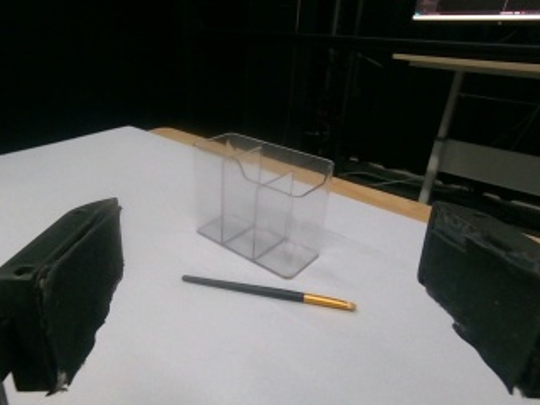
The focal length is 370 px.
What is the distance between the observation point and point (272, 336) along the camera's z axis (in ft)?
0.923

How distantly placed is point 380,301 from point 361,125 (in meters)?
1.999

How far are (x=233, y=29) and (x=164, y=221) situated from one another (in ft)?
4.031

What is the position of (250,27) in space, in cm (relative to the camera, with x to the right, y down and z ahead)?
(-8.3, -72.8, 152.2)

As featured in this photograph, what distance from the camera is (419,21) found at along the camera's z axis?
1.540 meters

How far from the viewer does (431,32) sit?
5.109ft

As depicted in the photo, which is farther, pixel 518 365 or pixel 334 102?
pixel 334 102

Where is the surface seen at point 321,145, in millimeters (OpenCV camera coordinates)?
(283, -317, 2096)

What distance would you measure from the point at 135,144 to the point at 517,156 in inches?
59.61

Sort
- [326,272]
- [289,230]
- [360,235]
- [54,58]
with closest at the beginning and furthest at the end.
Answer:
[289,230] < [326,272] < [360,235] < [54,58]

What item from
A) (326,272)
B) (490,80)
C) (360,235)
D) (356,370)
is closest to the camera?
(356,370)

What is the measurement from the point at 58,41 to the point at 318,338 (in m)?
1.284

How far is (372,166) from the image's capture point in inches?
90.34

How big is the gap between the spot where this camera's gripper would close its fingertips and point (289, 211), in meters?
0.201

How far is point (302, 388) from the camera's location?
244 mm

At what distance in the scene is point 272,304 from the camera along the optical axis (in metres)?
0.314

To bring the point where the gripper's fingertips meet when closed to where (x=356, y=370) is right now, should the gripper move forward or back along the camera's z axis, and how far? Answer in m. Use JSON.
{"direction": "forward", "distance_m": 0.150}

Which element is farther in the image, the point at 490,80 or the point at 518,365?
the point at 490,80

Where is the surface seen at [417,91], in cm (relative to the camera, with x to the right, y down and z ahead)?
(76.4, -57.7, 198.8)

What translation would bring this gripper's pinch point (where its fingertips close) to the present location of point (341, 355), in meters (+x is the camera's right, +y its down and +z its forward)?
(0.054, 0.105, 0.160)

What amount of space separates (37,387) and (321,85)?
2.087 meters

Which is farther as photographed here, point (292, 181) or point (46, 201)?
point (46, 201)

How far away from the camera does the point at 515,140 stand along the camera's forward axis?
176.4 cm

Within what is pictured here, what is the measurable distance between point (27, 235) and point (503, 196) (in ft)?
7.267

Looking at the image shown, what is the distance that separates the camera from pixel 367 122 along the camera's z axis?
2.183 meters

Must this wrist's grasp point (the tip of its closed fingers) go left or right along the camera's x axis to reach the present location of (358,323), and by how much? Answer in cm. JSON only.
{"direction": "right", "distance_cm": 7.3}

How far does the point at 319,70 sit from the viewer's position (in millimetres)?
2014
